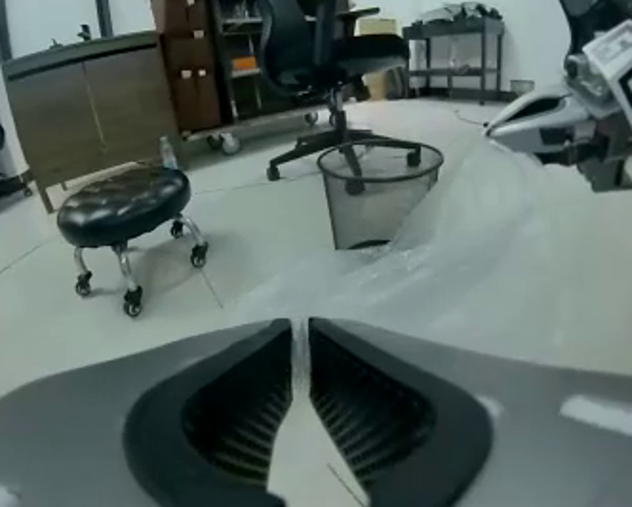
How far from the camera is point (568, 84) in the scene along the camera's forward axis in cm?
21.8

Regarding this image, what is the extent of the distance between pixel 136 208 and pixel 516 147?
0.645m

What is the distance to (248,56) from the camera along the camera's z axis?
5.527 ft

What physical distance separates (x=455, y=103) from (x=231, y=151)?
2302mm

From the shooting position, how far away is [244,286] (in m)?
0.655

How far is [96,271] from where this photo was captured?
2.384ft

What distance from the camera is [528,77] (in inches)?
82.86

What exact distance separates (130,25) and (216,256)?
2.467 meters

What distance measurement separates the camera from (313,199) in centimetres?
99.2

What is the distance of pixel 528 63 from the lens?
2028 millimetres

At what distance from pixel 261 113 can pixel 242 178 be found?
67.1cm

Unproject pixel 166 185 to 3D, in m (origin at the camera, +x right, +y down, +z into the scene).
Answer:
(-0.351, -0.147, 0.613)

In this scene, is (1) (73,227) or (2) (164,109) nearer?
(1) (73,227)

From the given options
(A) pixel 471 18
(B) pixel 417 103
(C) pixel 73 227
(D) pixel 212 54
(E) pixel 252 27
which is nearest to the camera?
(C) pixel 73 227

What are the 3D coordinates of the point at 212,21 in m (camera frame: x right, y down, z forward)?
(-0.557, -1.195, 1.145)

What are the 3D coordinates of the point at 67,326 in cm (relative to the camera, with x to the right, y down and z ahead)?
(-56.5, 20.0, 55.2)

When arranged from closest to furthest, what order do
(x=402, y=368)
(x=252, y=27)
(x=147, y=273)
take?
1. (x=402, y=368)
2. (x=147, y=273)
3. (x=252, y=27)

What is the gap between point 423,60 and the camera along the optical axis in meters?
2.750

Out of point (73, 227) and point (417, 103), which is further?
point (417, 103)

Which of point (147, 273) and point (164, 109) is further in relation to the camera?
point (164, 109)

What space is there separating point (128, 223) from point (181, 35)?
47.85 inches

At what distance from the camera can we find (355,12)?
100.7cm

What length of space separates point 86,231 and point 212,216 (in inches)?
19.26
